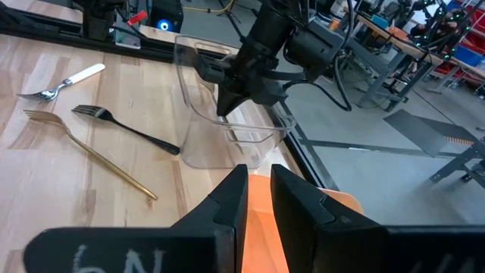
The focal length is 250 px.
- The silver fork @ (x=44, y=95), left of the hand or right of it?
- left
- Is the gold fork @ (x=39, y=116) located at the right of the gripper, in this picture?
- no
- What forward distance along the approach axis separates the fingertips from the silver fork @ (x=44, y=95), in centimetres?
- approximately 28.2 cm
- right shift needed to reach the black fork @ (x=98, y=112)?
- no
- Ignoring left-right and up-down, how far ahead of the fingers along the tool axis is the black fork @ (x=98, y=112), in centimetres?
- approximately 28.0 cm
- How far is the gold fork @ (x=39, y=116) in front of your fingers, counting only the direction they point, in centimetres?
- approximately 24.3 cm
